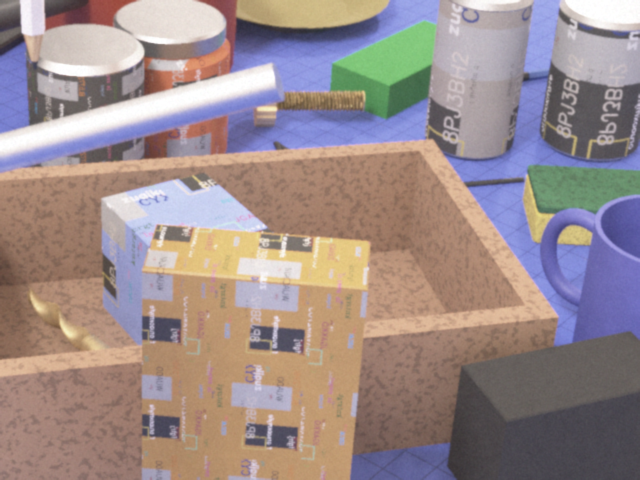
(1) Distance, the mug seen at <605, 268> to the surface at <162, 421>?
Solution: 287 millimetres
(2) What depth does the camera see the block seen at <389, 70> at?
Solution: 1100 millimetres
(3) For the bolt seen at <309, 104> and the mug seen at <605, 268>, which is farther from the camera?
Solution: the bolt
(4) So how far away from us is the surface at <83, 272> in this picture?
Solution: 873 millimetres
